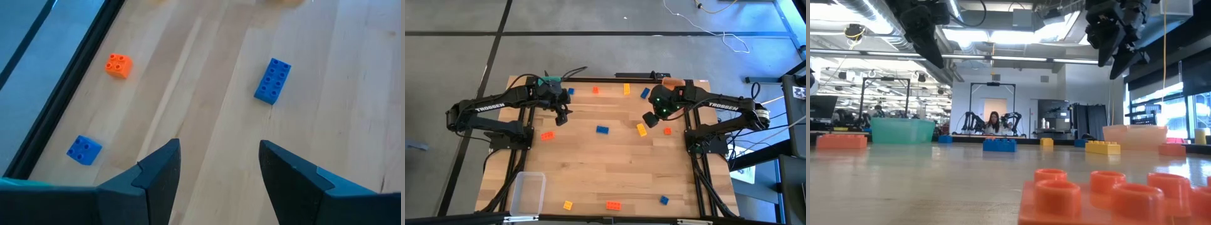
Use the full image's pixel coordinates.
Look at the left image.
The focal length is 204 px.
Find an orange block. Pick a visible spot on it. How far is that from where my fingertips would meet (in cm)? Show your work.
Where the fingertips would meet: pixel (221, 150), depth ≈ 11.0 cm
Orange block: pixel (118, 65), depth ≈ 32.7 cm
Forward = object depth - fingertip depth = 32.7 - 11.0 = 21.7 cm
Right of the fingertips ≈ -14.5 cm
Down from the fingertips ≈ -9.9 cm
Straight-line distance = √(forward² + right² + down²) = √(21.7² + (-14.5)² + (-9.9)²) = 27.9 cm
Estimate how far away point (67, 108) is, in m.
0.33
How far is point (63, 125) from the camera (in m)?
0.33
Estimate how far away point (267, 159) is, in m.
0.09
